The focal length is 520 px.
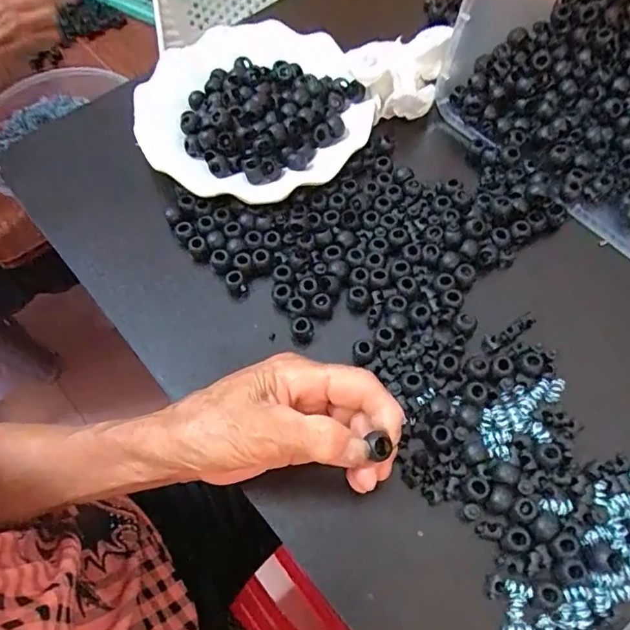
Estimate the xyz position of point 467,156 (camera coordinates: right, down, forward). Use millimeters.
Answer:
(117, -120, 403)

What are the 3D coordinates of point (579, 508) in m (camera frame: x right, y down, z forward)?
(0.148, 0.109, 0.279)

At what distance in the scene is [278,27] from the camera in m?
0.464

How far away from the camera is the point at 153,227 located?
485 mm

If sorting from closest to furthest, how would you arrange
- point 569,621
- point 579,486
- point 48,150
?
point 569,621, point 579,486, point 48,150

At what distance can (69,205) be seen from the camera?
0.465 m

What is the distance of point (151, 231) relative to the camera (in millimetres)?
487

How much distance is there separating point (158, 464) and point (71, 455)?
6.7cm

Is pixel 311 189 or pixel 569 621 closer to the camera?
pixel 569 621

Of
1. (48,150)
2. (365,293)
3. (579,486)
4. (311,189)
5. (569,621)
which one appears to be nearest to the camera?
(569,621)

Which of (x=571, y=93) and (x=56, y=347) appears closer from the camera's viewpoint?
(x=571, y=93)

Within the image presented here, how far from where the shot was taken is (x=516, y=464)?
0.291 meters

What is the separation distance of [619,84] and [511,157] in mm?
100

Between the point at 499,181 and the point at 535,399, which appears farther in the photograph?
the point at 499,181

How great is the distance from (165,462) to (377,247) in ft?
0.656

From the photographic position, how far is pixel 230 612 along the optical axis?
1.600ft

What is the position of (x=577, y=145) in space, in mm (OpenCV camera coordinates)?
(195, -124, 389)

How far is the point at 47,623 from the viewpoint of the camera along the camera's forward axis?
238 mm

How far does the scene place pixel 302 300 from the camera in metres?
0.343

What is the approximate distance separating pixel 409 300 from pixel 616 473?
16.0 cm

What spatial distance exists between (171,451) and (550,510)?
0.687 feet

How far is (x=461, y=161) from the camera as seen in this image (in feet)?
1.318

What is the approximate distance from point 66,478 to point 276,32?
38.9 centimetres
